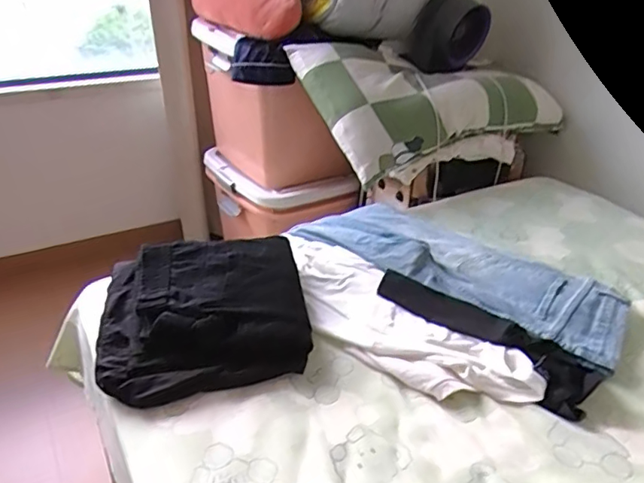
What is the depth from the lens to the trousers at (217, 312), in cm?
82.6
